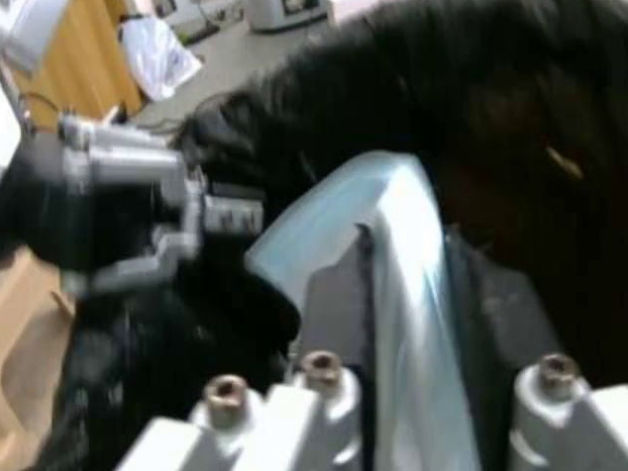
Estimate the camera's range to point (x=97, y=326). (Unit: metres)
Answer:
0.226 metres.
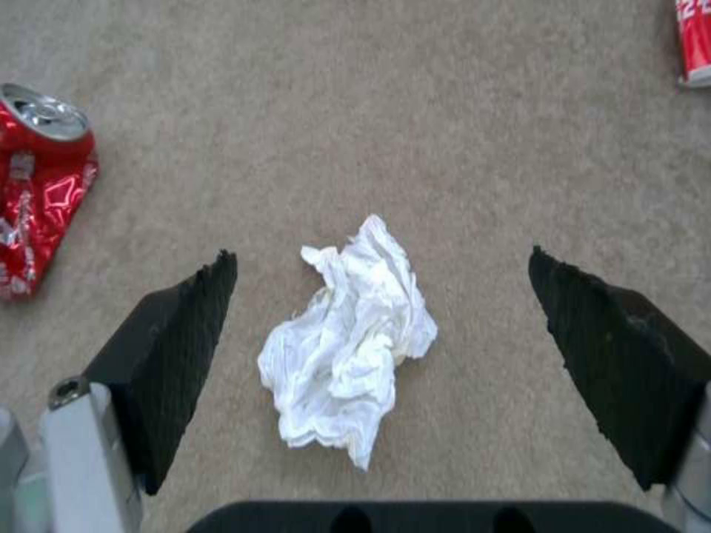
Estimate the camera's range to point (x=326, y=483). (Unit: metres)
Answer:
0.209 metres.
